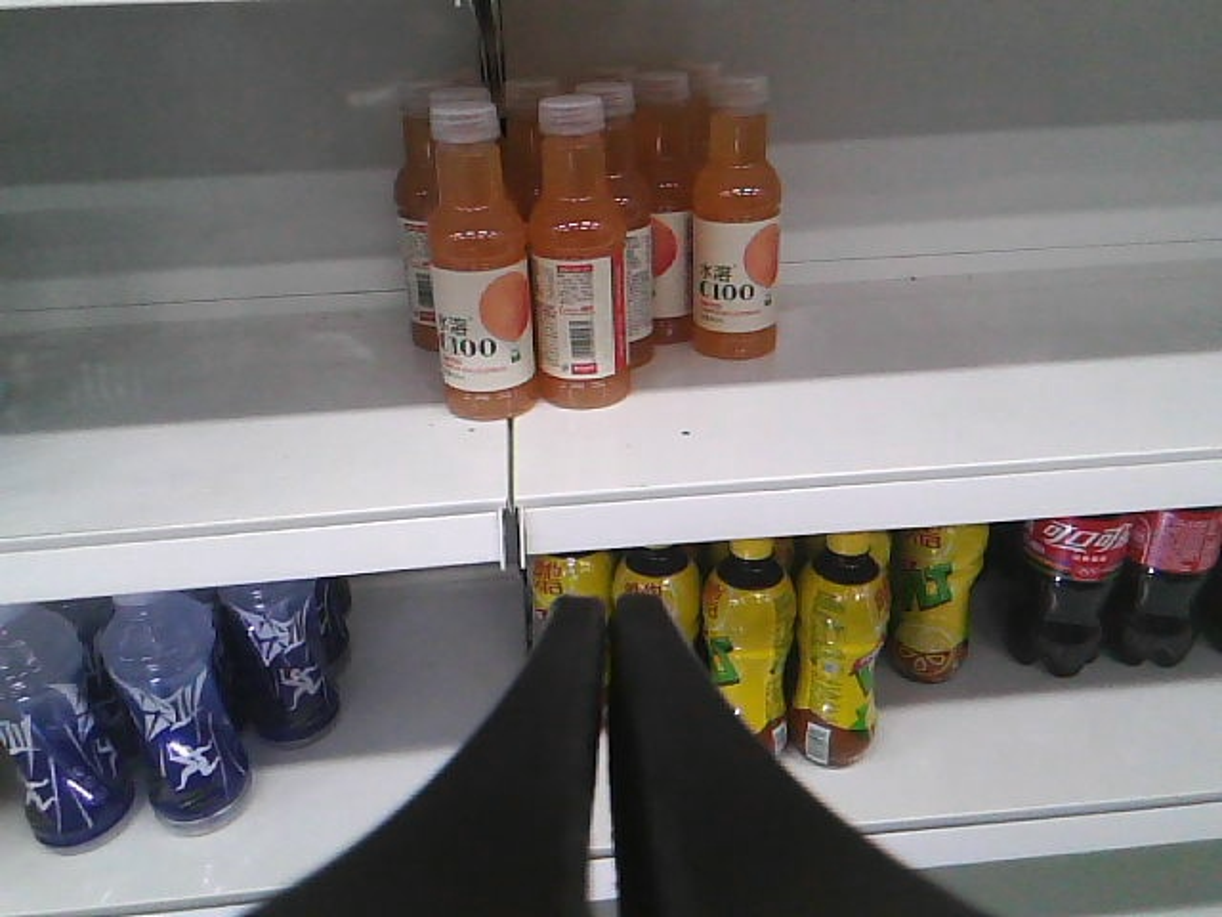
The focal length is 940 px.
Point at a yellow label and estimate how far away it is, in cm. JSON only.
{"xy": [749, 621], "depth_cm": 67.1}
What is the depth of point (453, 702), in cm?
81.9
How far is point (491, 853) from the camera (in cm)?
6.5
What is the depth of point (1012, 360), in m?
0.692
